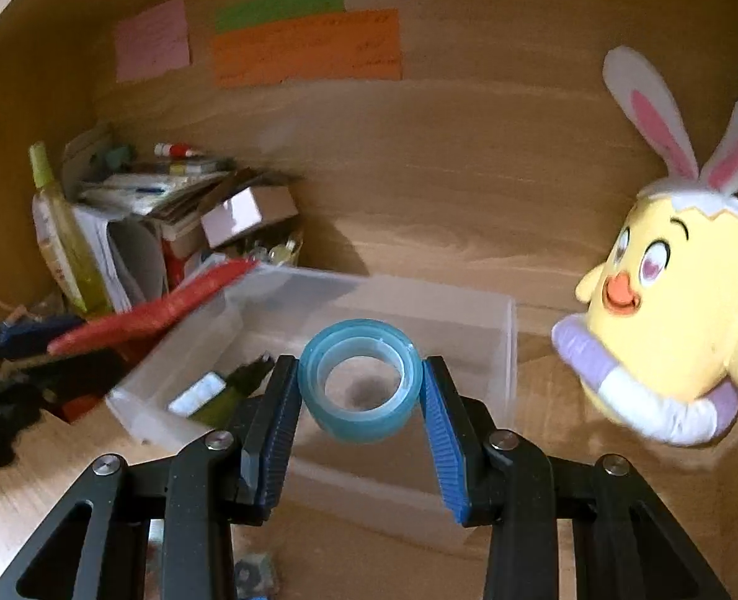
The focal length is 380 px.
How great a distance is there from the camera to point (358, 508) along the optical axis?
0.188m

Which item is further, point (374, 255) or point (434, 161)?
point (374, 255)

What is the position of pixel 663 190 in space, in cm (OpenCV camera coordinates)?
(19.6, -6.8, 19.1)

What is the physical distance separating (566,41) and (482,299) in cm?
21.4

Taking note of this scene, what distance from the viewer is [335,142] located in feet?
1.116

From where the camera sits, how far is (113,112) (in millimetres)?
402

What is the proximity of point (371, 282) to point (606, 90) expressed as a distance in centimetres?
24.5

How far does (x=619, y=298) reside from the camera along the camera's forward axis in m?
0.214

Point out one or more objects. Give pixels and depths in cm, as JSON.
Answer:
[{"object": "red packet", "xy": [160, 312], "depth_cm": 16.4}]

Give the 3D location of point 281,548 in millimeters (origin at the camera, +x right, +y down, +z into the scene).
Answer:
(-51, 153, 195)

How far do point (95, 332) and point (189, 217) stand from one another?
232 mm

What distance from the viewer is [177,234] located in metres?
0.340

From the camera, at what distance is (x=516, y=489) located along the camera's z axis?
0.065 m

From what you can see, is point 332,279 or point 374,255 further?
point 374,255

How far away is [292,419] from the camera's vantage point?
0.101m

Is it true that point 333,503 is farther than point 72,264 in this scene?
No

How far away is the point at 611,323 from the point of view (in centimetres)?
21.6

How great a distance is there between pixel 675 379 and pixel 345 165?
0.326 meters
